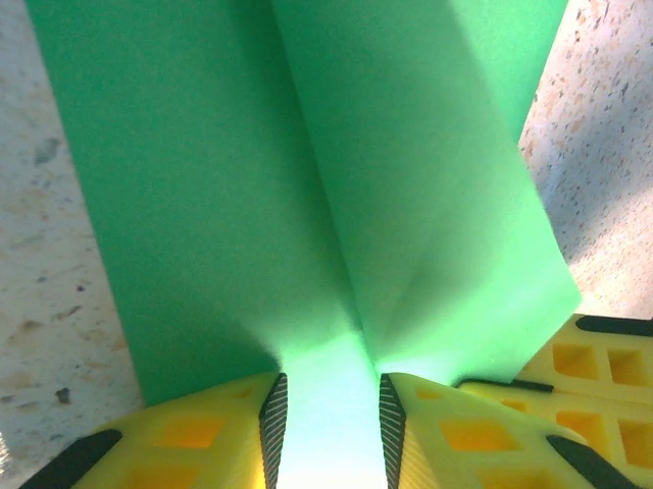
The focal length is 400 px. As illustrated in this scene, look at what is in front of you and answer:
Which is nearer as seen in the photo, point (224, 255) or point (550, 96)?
point (224, 255)

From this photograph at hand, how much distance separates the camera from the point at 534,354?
10.6cm

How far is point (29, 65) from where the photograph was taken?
42 millimetres

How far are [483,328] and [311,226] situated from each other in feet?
0.179

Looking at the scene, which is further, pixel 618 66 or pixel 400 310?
pixel 618 66

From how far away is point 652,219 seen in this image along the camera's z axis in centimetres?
23.6

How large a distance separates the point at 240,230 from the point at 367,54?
1.41 inches

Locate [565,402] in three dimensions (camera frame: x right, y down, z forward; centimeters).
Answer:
(6.0, 4.0, 9.9)

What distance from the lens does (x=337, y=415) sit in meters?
0.115

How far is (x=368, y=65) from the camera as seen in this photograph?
65 mm

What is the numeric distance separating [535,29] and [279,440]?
0.107 metres

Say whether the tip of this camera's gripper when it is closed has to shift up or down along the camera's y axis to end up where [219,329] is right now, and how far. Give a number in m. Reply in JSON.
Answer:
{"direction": "up", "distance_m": 0.018}

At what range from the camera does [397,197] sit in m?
0.081

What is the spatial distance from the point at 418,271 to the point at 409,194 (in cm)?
1.9

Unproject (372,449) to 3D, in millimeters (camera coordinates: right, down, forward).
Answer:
(17, 75, 143)

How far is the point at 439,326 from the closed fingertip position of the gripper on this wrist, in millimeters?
31

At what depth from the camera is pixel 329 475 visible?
0.432 ft

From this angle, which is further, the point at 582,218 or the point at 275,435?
the point at 582,218

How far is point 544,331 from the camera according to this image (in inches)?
4.04

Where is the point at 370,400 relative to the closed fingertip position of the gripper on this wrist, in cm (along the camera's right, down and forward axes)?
(1.2, 1.4, 2.9)

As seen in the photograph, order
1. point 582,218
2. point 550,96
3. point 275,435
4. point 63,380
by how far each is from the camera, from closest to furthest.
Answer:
1. point 63,380
2. point 275,435
3. point 550,96
4. point 582,218

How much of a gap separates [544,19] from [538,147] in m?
0.037

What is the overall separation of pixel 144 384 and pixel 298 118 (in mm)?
54

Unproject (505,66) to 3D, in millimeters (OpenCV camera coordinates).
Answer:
(39, -39, 86)

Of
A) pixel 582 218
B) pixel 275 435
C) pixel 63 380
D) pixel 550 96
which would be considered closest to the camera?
pixel 63 380

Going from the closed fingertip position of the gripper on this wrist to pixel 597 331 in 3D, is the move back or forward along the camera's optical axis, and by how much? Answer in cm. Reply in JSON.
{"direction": "forward", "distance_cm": 1.8}

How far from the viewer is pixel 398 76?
69 millimetres
